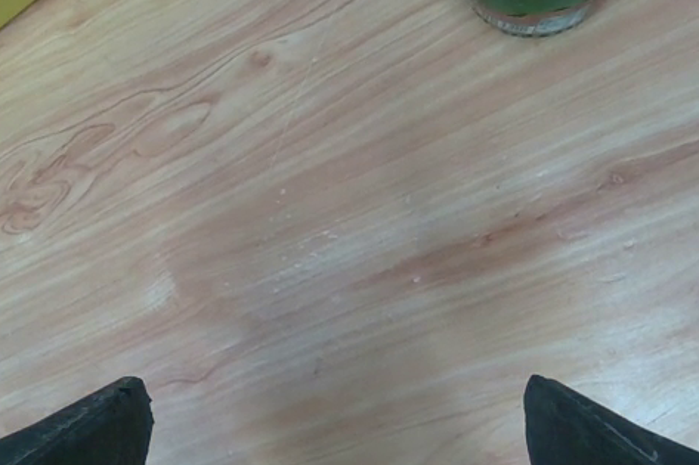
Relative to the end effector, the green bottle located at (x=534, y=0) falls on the right.
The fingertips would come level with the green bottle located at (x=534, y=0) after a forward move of 12.8 cm.
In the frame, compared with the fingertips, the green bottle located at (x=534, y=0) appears higher.
